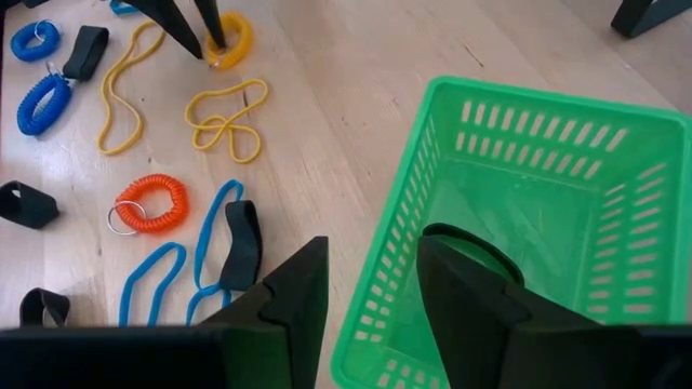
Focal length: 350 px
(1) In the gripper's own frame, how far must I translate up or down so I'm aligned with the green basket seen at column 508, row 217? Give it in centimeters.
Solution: Down: 2.9cm
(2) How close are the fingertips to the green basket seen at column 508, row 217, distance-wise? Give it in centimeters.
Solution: About 12.6cm
